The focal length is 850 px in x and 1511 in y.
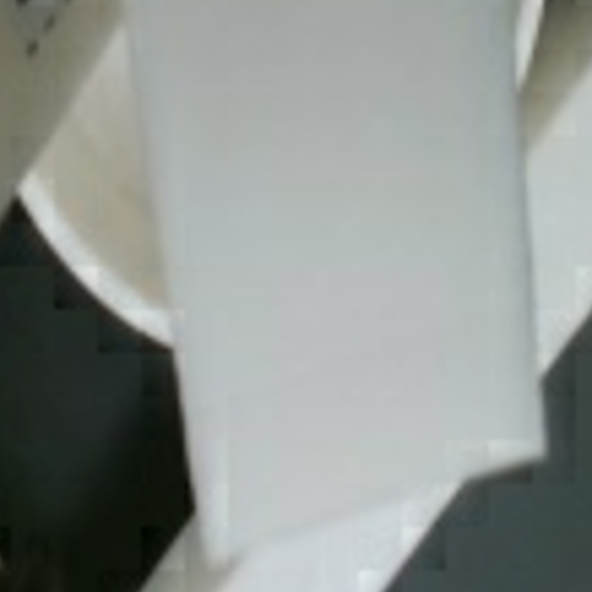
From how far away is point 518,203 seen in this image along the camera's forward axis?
8.1cm

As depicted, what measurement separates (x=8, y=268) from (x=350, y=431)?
11.9 cm

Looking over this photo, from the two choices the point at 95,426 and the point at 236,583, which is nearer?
the point at 236,583

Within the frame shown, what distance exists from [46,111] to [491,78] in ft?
0.171

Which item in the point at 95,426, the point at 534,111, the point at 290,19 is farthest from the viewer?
the point at 95,426

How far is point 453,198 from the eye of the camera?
0.081 m

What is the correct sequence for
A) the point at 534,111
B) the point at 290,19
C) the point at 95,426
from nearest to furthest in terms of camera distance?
the point at 290,19, the point at 534,111, the point at 95,426

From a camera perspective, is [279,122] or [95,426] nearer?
[279,122]

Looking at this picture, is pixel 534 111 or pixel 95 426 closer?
pixel 534 111

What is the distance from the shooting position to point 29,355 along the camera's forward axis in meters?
0.190

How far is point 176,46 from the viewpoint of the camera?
7.8cm

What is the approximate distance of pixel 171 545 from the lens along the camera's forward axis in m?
0.198

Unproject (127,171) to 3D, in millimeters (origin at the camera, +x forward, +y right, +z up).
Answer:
(170, -33, 14)

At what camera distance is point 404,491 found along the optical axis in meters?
0.088

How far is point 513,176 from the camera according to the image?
3.15 inches

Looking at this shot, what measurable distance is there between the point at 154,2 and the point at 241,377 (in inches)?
0.86

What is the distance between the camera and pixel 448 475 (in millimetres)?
87

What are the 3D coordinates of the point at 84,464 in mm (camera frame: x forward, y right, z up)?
(195, -46, -20)

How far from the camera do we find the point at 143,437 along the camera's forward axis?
0.632 ft

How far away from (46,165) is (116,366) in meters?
0.045

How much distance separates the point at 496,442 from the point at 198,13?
3.8cm

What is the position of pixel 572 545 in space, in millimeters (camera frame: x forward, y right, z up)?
(194, 63, -32)
